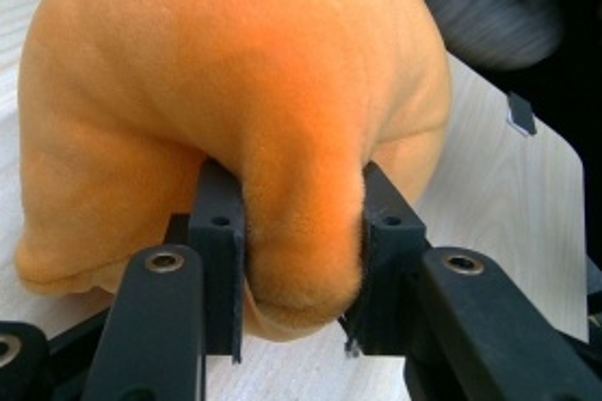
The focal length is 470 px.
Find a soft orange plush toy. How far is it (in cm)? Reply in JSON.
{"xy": [232, 44], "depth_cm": 7.7}
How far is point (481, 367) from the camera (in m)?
0.05
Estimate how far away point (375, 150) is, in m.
0.10
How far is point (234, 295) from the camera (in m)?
0.08
